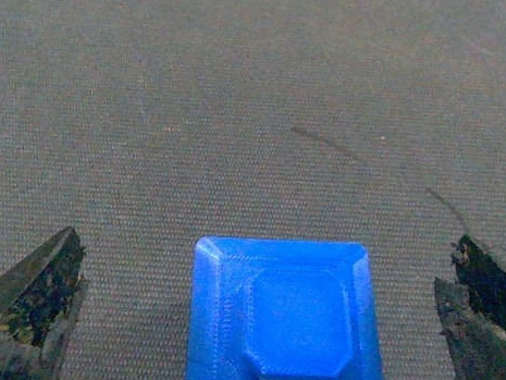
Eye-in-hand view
Measure the gap from the fingertips to the blue crate. [inches] Answer: Estimated at 0.7 inches.
